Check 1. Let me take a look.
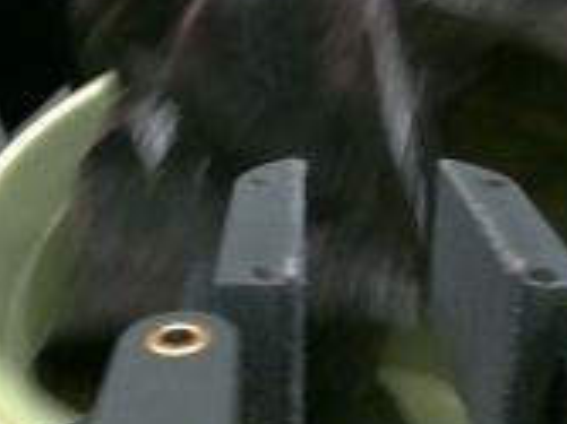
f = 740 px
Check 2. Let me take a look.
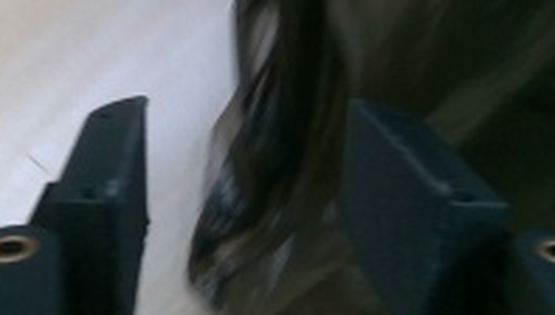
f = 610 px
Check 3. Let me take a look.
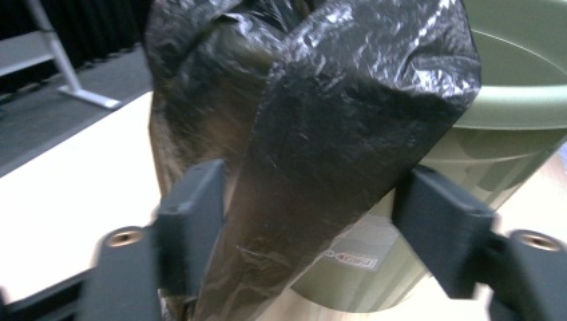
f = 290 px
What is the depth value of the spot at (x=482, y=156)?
Approximately 10.4 centimetres

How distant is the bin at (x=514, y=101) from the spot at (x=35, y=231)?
Approximately 36.8 centimetres

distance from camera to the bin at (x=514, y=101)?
Approximately 7.9 centimetres

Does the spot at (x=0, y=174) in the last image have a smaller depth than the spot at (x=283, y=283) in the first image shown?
No

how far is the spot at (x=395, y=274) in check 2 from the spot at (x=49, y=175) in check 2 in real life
Approximately 14.1 centimetres

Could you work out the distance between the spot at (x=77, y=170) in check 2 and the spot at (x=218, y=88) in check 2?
Approximately 13.9 centimetres

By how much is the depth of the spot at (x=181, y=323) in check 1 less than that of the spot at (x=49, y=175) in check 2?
12.0 centimetres

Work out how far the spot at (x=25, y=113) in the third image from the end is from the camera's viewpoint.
Approximately 172.9 centimetres

